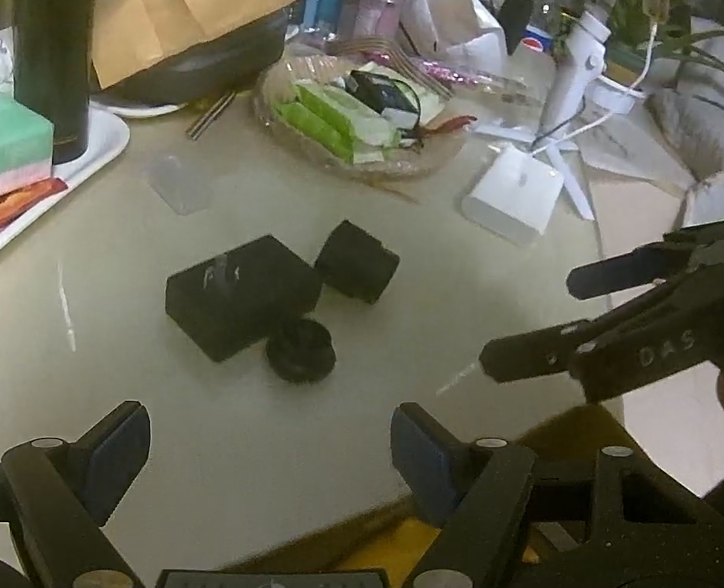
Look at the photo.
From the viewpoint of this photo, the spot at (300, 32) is 725 millimeters away.
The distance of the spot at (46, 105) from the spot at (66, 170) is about 56 millimeters.
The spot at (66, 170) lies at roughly 404 millimeters from the camera.
